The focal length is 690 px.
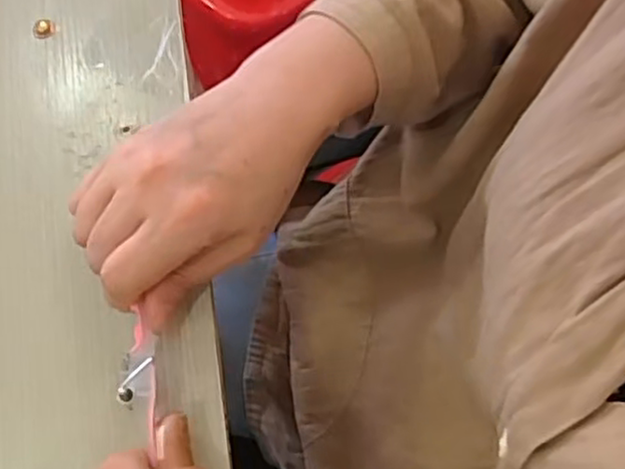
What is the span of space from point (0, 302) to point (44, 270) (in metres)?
0.026

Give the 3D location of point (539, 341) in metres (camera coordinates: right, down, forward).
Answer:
(0.074, 0.036, 0.247)

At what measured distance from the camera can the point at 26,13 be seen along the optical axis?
0.359 metres

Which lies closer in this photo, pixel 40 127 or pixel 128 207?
pixel 128 207

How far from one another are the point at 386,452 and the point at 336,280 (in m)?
0.116

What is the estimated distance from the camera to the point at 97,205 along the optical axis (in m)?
0.281

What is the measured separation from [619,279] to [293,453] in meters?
0.311

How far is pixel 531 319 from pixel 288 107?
0.130m

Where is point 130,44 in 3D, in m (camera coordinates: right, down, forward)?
(-0.097, -0.100, 0.352)

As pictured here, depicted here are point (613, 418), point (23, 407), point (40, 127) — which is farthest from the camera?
point (40, 127)

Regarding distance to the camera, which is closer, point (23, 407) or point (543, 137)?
point (543, 137)

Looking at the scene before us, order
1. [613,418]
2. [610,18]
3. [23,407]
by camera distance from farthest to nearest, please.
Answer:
[23,407] → [610,18] → [613,418]

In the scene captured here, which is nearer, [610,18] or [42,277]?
[610,18]

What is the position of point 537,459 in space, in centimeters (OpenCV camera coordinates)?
(7.3, 7.5, 24.3)

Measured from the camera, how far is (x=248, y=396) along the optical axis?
496 millimetres

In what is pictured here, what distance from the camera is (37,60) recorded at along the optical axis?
13.87 inches

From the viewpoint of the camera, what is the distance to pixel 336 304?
463 millimetres

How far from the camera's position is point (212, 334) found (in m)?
0.312

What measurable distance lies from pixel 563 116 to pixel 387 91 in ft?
0.329

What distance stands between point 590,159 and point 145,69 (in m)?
0.213

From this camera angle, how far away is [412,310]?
1.419ft

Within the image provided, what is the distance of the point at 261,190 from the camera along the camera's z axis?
11.23 inches

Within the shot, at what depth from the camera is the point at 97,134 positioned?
33.7cm
